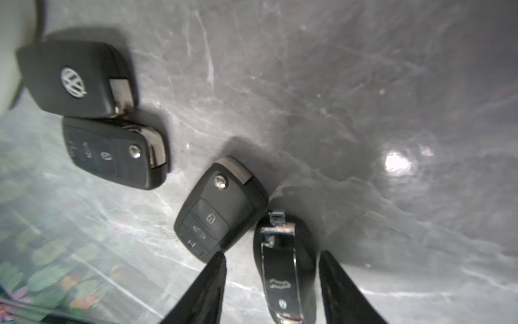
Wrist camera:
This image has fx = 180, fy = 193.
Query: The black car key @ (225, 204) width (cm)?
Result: Somewhere near 3.2 cm.
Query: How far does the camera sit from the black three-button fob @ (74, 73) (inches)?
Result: It's roughly 3.3 in from the lens.
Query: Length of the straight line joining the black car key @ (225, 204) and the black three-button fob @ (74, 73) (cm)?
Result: Just about 9.0 cm.
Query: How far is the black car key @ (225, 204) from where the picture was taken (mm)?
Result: Roughly 84 mm from the viewpoint.
